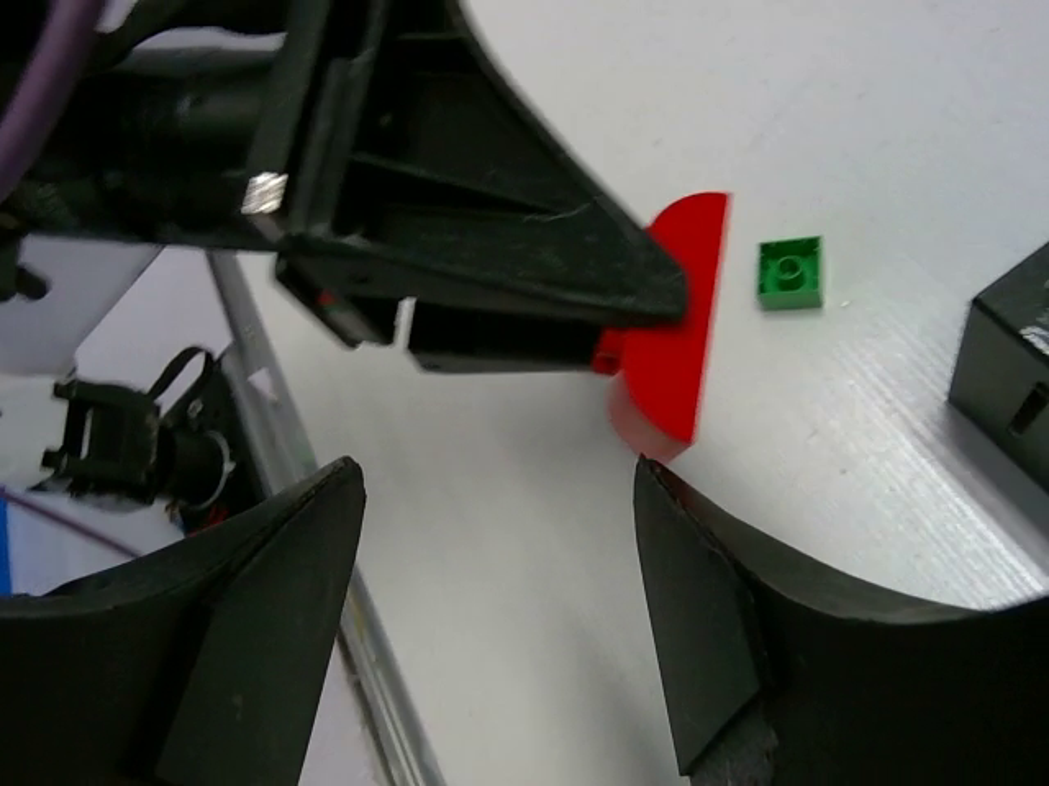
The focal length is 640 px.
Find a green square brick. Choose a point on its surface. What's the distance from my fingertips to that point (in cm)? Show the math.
Where the fingertips would meet: at (497, 474), depth ≈ 14.9 cm
Green square brick: at (789, 262), depth ≈ 34.3 cm
Forward = object depth - fingertip depth = 34.3 - 14.9 = 19.4 cm
Right of the fingertips ≈ 14.8 cm
Down from the fingertips ≈ -9.2 cm
Total distance = √(forward² + right² + down²) = √(19.4² + 14.8² + (-9.2)²) = 26.1 cm
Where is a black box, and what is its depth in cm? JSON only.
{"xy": [1000, 388], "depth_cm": 23.4}
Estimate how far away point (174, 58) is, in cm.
17.2
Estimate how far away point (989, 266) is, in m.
0.311
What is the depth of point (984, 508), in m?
0.289
